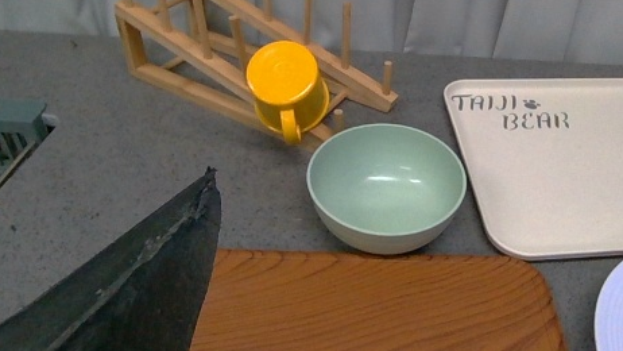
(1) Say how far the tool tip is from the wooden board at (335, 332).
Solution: Around 32.4 centimetres, I'd say.
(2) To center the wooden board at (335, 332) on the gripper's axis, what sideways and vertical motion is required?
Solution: Move 5.0 centimetres to the left and 27.1 centimetres down.
